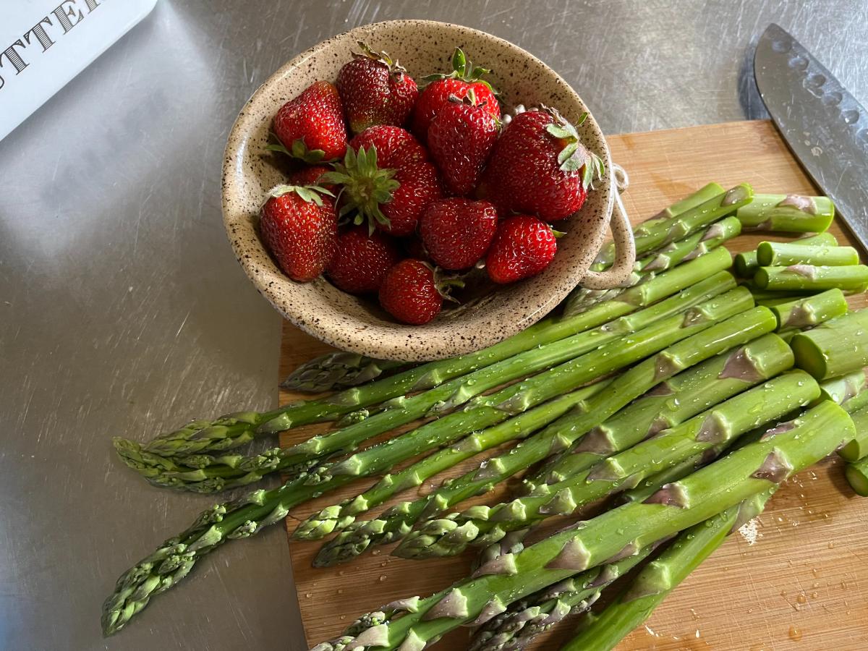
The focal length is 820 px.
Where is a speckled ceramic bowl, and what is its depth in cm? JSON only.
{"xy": [365, 312], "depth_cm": 27.1}
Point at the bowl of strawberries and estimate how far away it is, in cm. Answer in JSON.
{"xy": [420, 190], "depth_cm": 26.1}
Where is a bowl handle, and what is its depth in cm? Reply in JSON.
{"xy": [620, 242], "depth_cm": 27.8}
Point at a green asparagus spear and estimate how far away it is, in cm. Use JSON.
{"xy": [411, 445], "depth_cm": 27.3}
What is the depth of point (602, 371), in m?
0.28
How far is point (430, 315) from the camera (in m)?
0.26
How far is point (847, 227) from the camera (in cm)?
32.4
